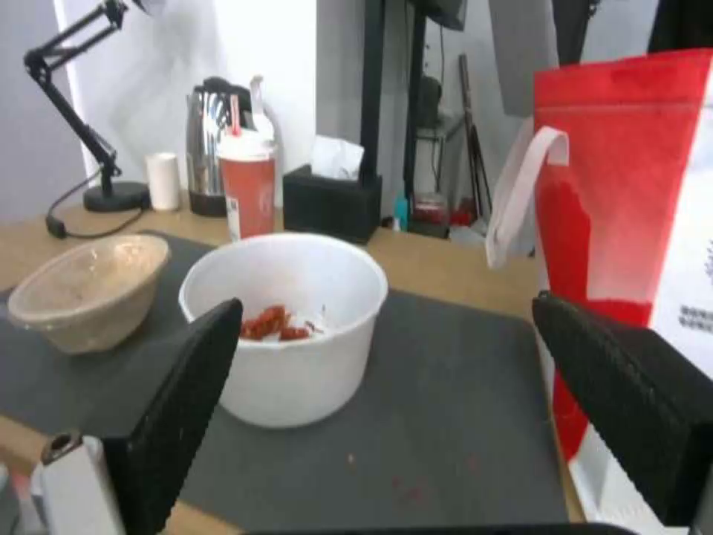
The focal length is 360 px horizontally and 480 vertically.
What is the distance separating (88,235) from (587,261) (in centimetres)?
85.4

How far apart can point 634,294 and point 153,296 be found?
0.534 m

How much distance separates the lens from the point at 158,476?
3.00 inches

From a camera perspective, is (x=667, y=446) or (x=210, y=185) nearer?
(x=667, y=446)

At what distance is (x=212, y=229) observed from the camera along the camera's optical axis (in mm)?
817

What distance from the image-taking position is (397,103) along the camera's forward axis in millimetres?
1334

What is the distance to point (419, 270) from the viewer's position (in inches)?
27.98

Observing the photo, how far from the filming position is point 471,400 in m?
0.429

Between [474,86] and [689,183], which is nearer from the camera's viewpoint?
[689,183]

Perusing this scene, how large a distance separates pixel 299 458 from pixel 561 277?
281 mm

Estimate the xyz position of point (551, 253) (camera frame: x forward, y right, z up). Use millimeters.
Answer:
(349, 187, 11)

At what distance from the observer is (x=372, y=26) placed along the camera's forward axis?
88.6cm

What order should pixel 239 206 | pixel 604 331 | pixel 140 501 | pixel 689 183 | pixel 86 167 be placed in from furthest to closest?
pixel 86 167, pixel 239 206, pixel 689 183, pixel 604 331, pixel 140 501

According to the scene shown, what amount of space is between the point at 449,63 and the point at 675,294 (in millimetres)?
2785

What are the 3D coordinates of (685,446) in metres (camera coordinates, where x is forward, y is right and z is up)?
(0.070, 0.064, -0.026)

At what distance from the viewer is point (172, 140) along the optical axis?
3.449ft

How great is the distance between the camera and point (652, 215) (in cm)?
25.5
